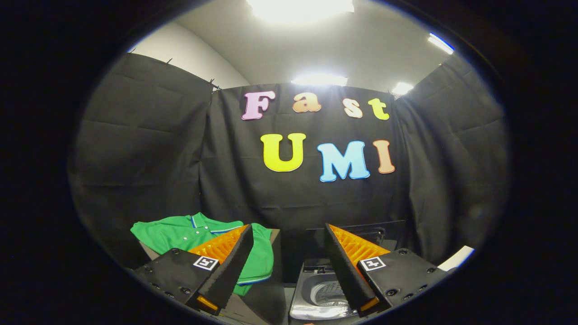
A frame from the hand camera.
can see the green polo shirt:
1
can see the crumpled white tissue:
0
